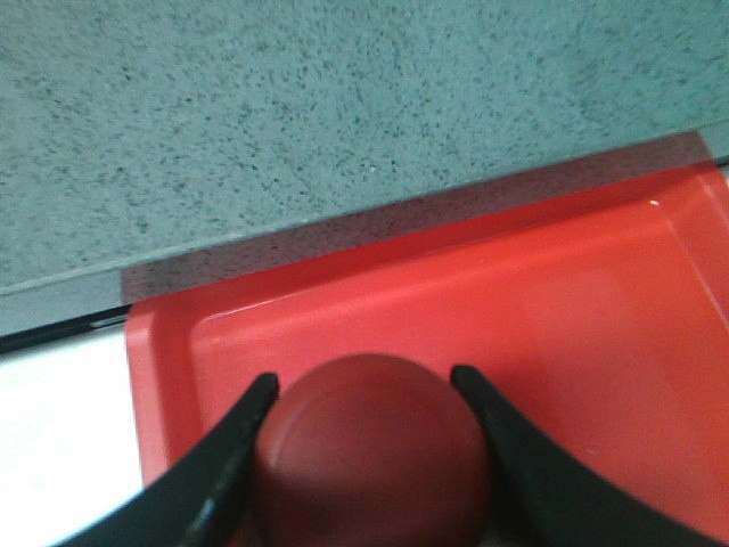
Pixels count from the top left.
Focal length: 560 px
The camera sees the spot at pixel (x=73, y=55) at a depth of 0.262 m.
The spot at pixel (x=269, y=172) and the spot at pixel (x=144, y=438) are 0.135 m apart.
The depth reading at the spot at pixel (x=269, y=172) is 0.237 m.
